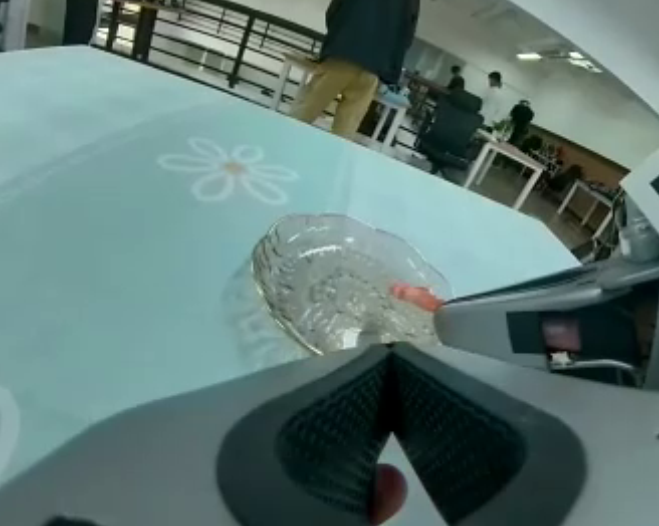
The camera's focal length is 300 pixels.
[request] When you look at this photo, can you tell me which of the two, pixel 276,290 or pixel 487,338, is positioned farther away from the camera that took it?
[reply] pixel 276,290
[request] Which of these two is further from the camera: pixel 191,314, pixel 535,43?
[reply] pixel 535,43
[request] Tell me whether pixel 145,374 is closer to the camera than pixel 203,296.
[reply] yes
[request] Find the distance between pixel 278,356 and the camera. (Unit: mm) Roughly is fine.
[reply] 186
